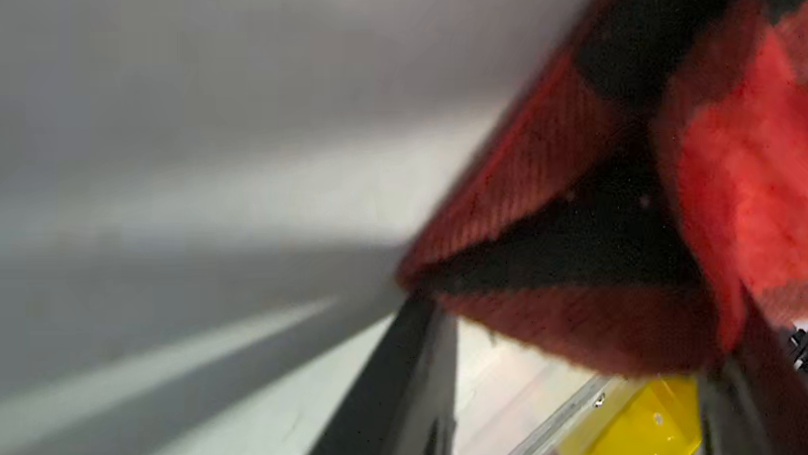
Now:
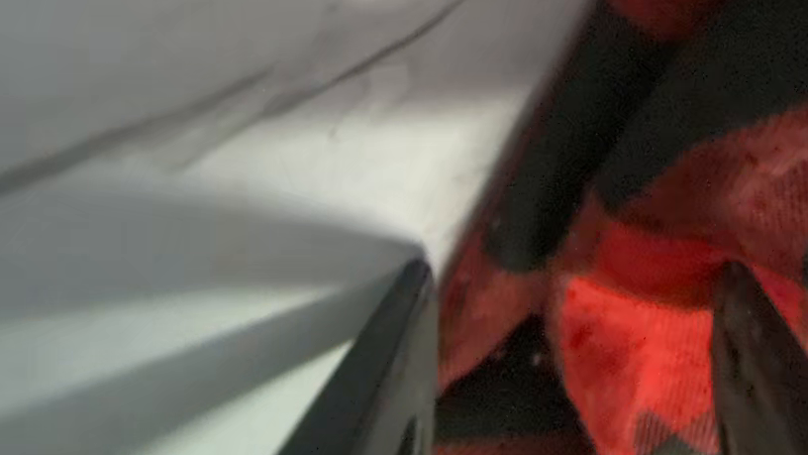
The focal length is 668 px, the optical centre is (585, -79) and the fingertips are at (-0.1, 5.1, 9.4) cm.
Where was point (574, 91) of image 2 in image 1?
out of view
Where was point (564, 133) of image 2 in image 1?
out of view
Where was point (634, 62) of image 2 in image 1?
out of view
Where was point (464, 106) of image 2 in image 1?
out of view
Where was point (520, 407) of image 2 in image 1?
[599, 264]
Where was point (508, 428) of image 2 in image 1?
[585, 287]
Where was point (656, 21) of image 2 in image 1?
out of view
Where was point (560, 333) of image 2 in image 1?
[679, 168]
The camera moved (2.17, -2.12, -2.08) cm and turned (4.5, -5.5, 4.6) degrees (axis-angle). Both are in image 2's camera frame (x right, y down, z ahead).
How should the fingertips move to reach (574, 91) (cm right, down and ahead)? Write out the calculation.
Same point in image 1: out of view, so can't triangulate
Depth ≈ 8.9 cm
Right of the camera ≈ -0.1 cm
Down from the camera ≈ 2.1 cm
From the fingertips = (right, down, depth) − fingertips = (-0.1, 2.1, 8.9) − (-0.1, 5.1, 9.4) = (0.0, -3.0, -0.5) cm
Is that point where the fingertips would close? no
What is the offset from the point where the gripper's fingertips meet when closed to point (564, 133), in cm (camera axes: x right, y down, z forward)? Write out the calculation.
Same point in image 1: out of view, so can't triangulate
Depth ≈ 9.0 cm
Right of the camera ≈ -0.3 cm
Down from the camera ≈ 2.7 cm
From the fingertips = (right, down, depth) − fingertips = (-0.3, 2.7, 9.0) − (-0.1, 5.1, 9.4) = (-0.2, -2.4, -0.4) cm
Is that point where the fingertips would close? no
